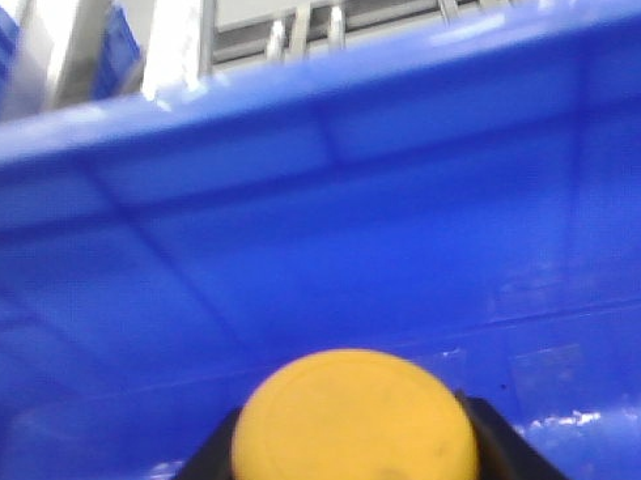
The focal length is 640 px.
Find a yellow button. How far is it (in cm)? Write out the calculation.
Pixel: (356, 447)
Edges: (233, 449), (476, 471)
Span in pixels = √((476 - 233)² + (471 - 449)²) = 244 px
Real span ≈ 3.4 cm
Distance = focal length · real span / span in pixels = 640 · 3.4 / 244 = 8.9 cm
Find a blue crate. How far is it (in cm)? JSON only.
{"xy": [513, 199], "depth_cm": 20.0}
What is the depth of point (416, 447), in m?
0.090
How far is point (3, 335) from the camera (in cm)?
25.1
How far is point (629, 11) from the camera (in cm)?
15.2
